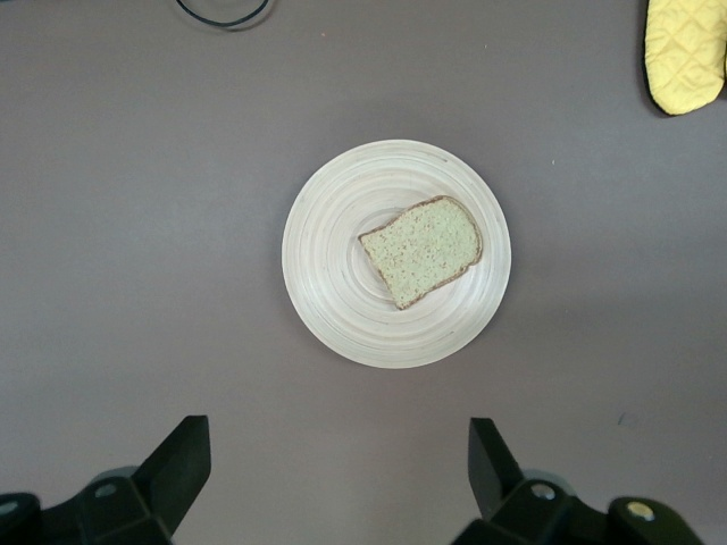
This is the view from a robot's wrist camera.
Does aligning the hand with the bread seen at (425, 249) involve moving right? Yep.
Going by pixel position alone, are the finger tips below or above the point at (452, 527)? Above.
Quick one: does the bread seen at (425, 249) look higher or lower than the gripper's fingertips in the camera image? Higher.
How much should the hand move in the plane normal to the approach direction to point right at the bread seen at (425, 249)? Right: 87 millimeters and up: 62 millimeters.
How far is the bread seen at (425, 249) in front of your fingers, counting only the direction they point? About 428 millimeters.
